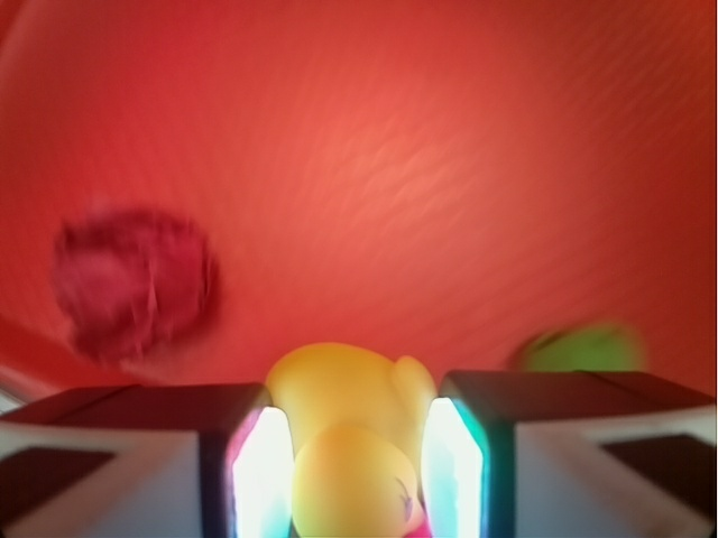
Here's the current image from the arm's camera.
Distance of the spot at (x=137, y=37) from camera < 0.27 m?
Yes.
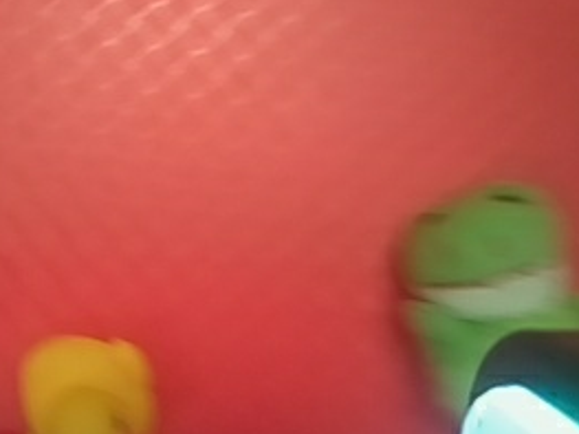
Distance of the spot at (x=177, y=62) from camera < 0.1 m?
No.
